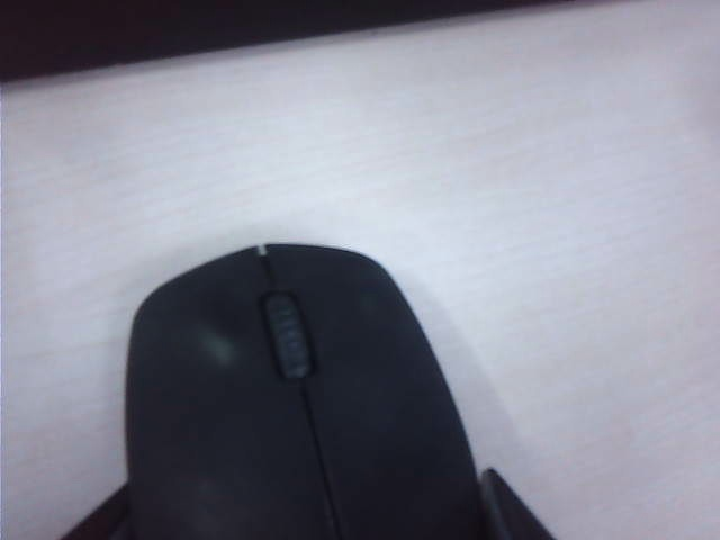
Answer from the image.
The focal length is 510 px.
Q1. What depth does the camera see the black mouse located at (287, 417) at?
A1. Estimated at 8.6 centimeters.

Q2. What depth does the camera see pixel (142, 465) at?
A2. Estimated at 8.7 centimeters.

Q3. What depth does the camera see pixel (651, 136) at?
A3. Estimated at 17.5 centimeters.

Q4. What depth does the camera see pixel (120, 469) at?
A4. Estimated at 10.7 centimeters.

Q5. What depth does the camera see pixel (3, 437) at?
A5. Estimated at 10.4 centimeters.

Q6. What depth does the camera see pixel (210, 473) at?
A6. Estimated at 8.3 centimeters.

